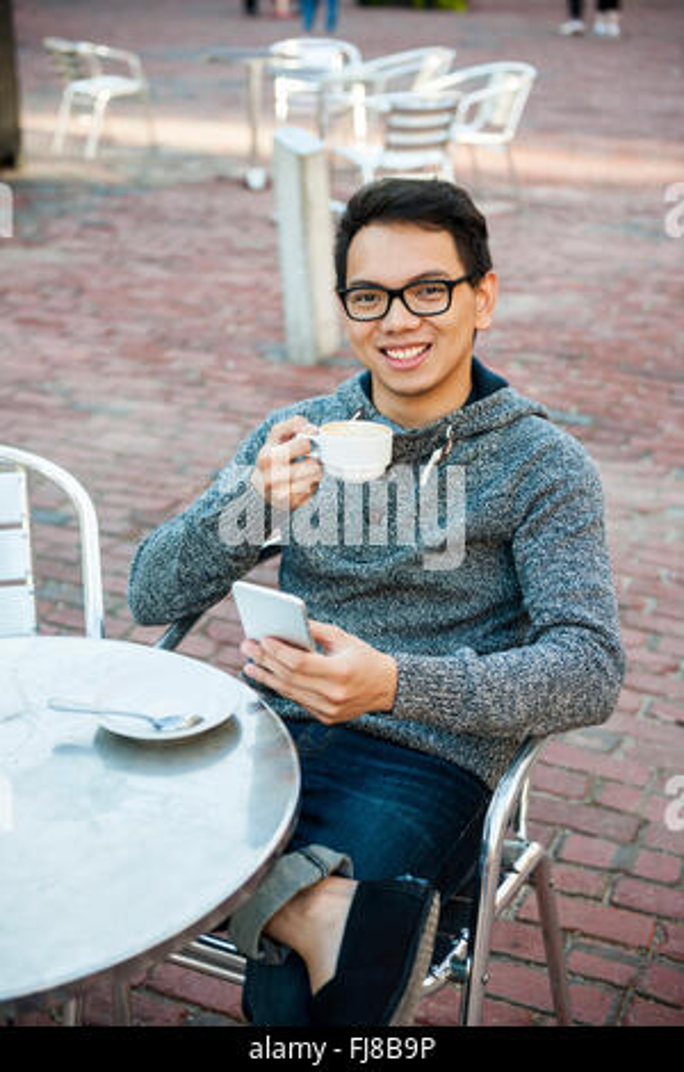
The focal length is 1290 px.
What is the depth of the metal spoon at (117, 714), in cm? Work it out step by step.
Opposite edges: (49, 707), (203, 721)
Physical span across the line of sight ≈ 21.5 cm
Span in pixels = sqrt((203 - 49)^2 + (721 - 707)^2) = 155 px
Distance = focal length * physical span / span in pixels = 1290 * 21.5 / 155 = 178.9 cm
